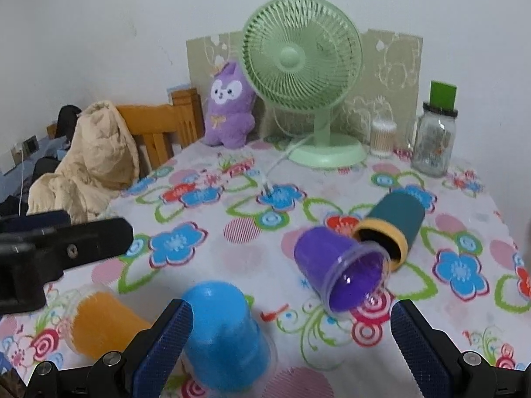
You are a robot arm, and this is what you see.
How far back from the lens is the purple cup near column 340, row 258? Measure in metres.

0.213 m

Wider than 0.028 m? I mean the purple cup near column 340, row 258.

yep

